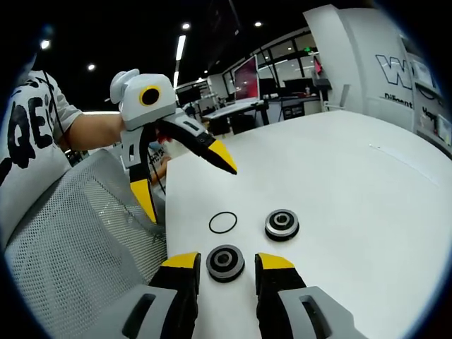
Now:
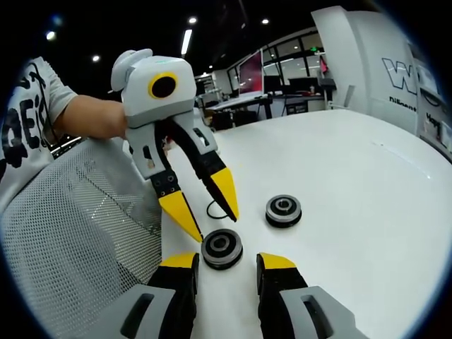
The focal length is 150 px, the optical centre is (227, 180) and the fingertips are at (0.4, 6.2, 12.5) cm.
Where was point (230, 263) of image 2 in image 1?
[233, 277]
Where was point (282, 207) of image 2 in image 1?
[281, 222]
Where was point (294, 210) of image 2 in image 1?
[291, 224]
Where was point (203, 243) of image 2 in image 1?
[208, 258]
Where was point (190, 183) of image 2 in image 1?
[192, 197]
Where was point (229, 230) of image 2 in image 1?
[231, 246]
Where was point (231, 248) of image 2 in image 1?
[233, 263]
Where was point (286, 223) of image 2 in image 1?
[284, 237]
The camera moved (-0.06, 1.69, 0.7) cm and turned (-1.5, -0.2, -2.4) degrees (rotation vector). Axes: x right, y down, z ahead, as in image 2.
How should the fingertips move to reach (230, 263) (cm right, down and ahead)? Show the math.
Match in image 1: (233, 277)
Lens distortion: too large to triangulate
Estimated depth ≈ 12.5 cm
Right of the camera ≈ 0.3 cm
Down from the camera ≈ 7.8 cm
Offset = (right, down, depth) - fingertips = (0.3, 7.8, 12.5) - (0.4, 6.2, 12.5) = (-0.1, 1.6, 0.0) cm
Between the fingers? maybe
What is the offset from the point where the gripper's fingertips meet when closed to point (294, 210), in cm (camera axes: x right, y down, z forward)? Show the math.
Match in image 1: (291, 224)
Lens distortion: too large to triangulate
Estimated depth ≈ 15.4 cm
Right of the camera ≈ 7.5 cm
Down from the camera ≈ 3.3 cm
Offset = (right, down, depth) - fingertips = (7.5, 3.3, 15.4) - (0.4, 6.2, 12.5) = (7.1, -2.9, 2.9) cm
Between the fingers? no
